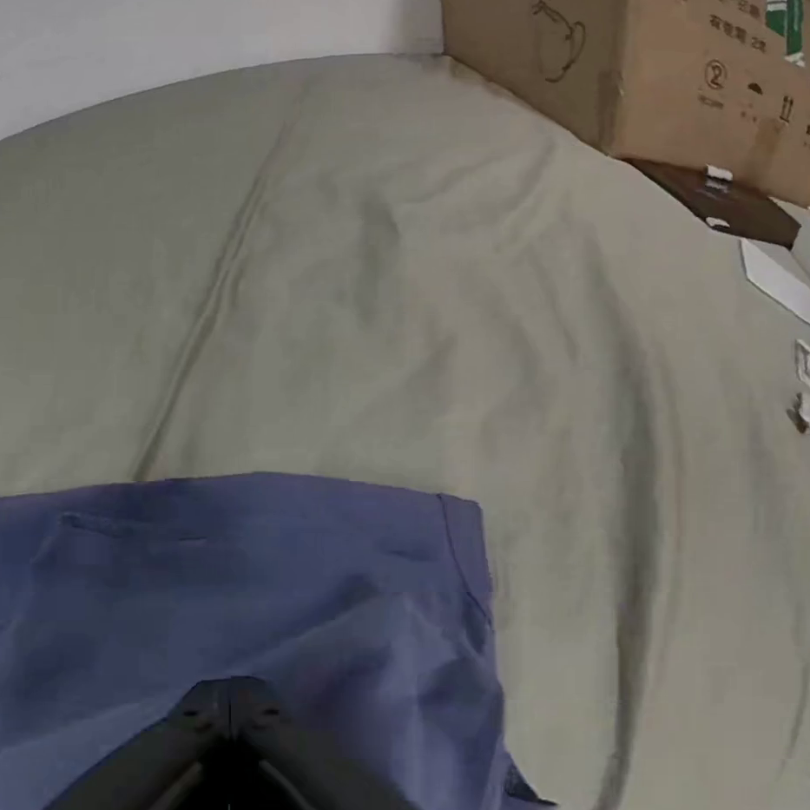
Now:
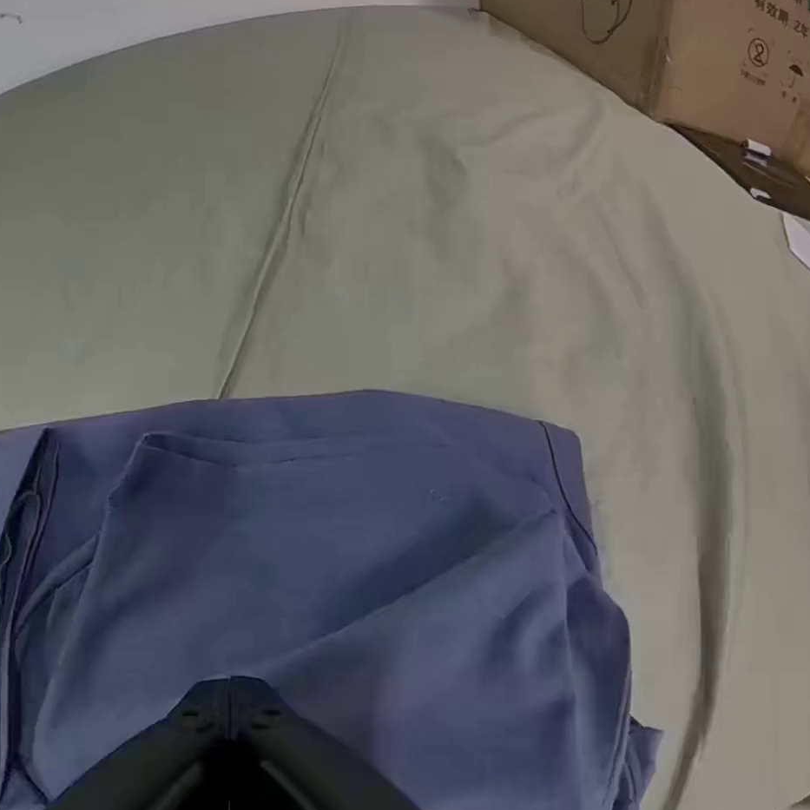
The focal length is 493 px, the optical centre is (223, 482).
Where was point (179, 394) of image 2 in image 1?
[103, 469]
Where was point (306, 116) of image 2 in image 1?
[253, 180]
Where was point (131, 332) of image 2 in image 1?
[67, 406]
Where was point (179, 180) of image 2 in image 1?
[126, 250]
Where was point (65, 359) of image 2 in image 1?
[7, 432]
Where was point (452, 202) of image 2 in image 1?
[384, 265]
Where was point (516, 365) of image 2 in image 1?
[430, 432]
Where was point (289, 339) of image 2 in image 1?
[208, 415]
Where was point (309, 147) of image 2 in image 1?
[251, 213]
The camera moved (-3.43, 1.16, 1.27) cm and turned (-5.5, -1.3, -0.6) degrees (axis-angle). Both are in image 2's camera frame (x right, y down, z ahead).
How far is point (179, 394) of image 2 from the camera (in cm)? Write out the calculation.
Same point in image 1: (103, 469)
Lens distortion: small
Corrected for the turn = (103, 469) rotated by (5.5, 1.3, 0.6) degrees = (114, 420)
Parallax in x = 114 - 179 = -65 px
Pixels from centre = 114 - 223 = -109 px
Depth = (focal length · move right - pixels from centre · move ahead) / parallax = (493 · (-3.43) - (-109) · 1.27) / (-65) = (-1690.99 - (-138.43)) / (-65) = -1552.56 / (-65) = 23.9 cm
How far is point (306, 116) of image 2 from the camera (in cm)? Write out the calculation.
Same point in image 1: (253, 180)
Lens distortion: too large to triangulate
Depth by eye ≈ 36.0 cm
